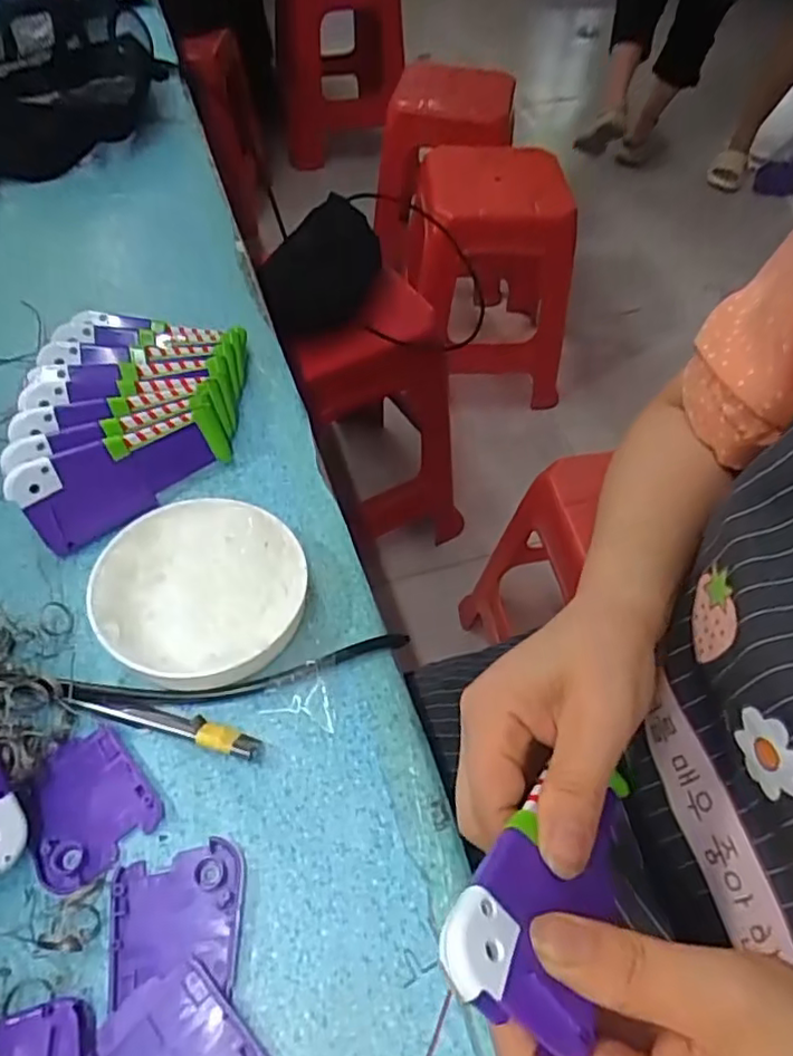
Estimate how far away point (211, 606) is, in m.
0.338
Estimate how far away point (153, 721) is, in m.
0.312
